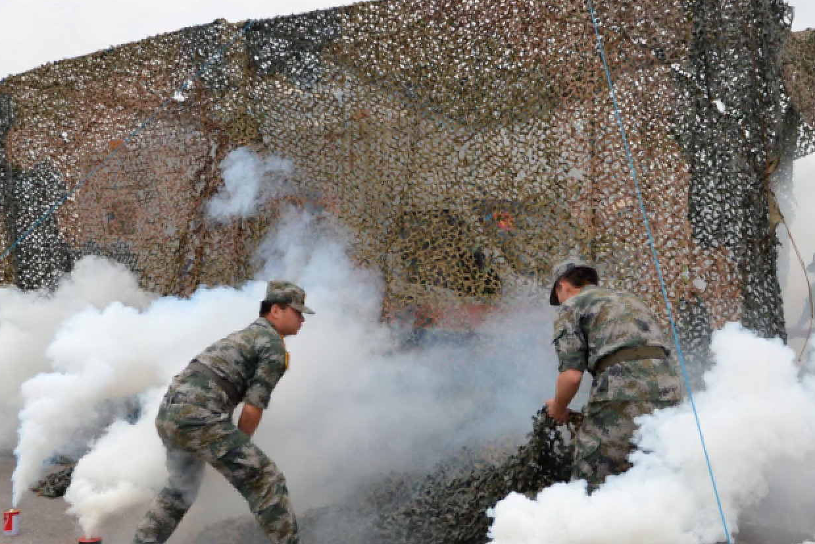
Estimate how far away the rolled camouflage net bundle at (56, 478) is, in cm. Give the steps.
Edges: (73, 459), (43, 497)
Real size ≈ 33.2 cm
Apparent size = √((73 - 43)² + (497 - 459)²) = 48 px
Focal length ≈ 700 px
Depth = focal length · real size / apparent size = 700 · 33.2 / 48 = 484.2 cm
